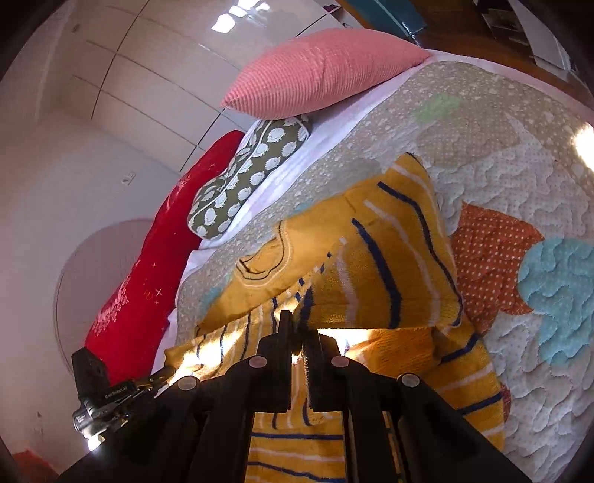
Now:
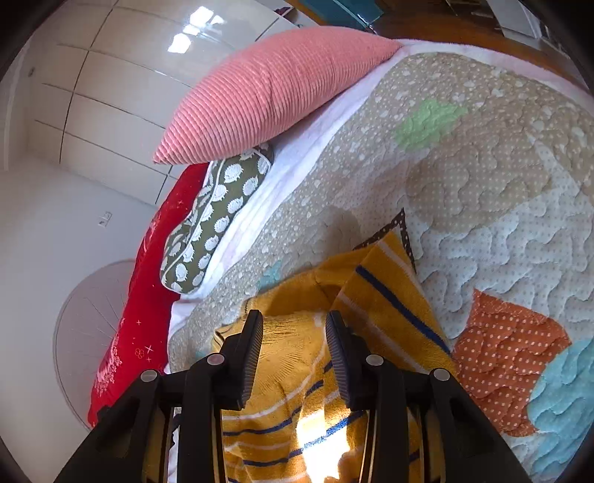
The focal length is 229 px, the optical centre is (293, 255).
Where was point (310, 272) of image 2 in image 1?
[339, 195]
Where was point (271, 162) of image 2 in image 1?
[309, 133]
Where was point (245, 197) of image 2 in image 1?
[282, 158]
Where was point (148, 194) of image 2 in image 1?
[174, 162]
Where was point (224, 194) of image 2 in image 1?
[265, 151]
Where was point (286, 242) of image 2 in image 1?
[318, 185]
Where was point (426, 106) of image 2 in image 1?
[439, 97]
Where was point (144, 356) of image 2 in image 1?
[152, 298]
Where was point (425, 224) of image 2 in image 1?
[428, 163]
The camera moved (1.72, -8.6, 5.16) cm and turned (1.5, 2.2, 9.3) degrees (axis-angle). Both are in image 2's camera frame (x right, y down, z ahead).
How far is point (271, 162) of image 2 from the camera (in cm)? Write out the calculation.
Match in image 1: (309, 133)
Lens distortion: too large to triangulate
Depth ≈ 43.9 cm
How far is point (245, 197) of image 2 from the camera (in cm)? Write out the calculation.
Match in image 1: (282, 158)
Lens distortion: too large to triangulate
Depth ≈ 44.5 cm
